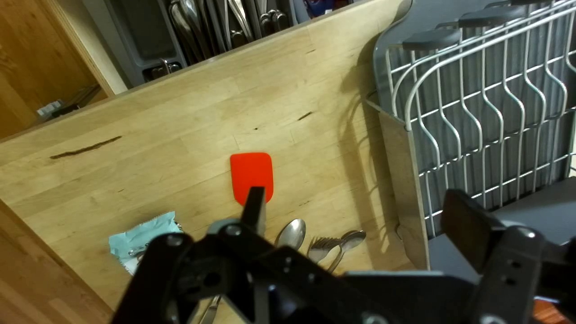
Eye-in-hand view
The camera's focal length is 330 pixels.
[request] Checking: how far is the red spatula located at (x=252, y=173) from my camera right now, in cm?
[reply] Approximately 45.2 cm.
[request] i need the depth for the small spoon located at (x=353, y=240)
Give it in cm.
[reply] Approximately 54.2 cm.
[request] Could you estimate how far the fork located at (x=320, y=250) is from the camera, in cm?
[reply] Approximately 55.2 cm.
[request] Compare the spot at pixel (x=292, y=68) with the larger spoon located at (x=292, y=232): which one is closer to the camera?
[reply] The spot at pixel (x=292, y=68).
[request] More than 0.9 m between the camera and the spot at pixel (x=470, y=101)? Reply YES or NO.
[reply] NO.
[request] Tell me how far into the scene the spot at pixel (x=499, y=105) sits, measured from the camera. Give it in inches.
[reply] Approximately 17.4 in.
